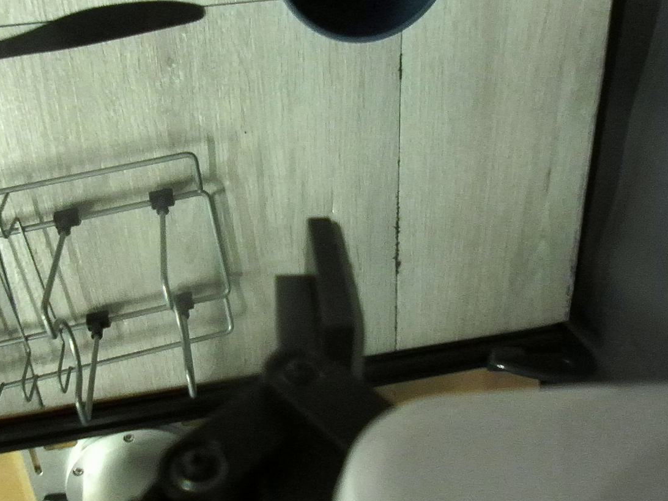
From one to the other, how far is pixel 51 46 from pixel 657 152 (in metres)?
0.46

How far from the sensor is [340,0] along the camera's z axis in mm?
382

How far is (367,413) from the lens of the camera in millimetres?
97

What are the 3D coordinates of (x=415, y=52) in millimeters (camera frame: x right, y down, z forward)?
(57, -141, 476)

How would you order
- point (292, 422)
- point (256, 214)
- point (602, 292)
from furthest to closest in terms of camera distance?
point (602, 292)
point (256, 214)
point (292, 422)

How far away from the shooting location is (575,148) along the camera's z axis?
55.0 cm

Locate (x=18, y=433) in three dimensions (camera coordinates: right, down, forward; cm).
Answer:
(-25.9, 15.1, 52.2)

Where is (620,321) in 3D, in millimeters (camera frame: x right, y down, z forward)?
(248, 62, 606)

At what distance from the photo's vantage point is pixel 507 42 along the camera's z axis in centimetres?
49.2

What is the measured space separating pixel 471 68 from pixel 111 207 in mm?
282

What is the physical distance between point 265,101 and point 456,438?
0.41m

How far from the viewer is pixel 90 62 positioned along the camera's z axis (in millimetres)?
419

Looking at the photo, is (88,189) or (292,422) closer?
(292,422)

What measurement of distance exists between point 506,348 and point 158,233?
1.059ft

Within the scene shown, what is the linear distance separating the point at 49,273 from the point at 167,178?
0.381 feet

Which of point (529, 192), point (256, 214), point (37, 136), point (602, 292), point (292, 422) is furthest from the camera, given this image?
point (602, 292)

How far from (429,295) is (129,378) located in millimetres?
264

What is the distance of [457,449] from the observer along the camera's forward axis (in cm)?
7.9

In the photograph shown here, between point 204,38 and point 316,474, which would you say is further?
point 204,38

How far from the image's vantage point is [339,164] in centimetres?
50.0

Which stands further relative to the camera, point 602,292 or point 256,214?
point 602,292

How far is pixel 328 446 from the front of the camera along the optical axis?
0.322ft

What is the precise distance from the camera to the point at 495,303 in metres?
0.60
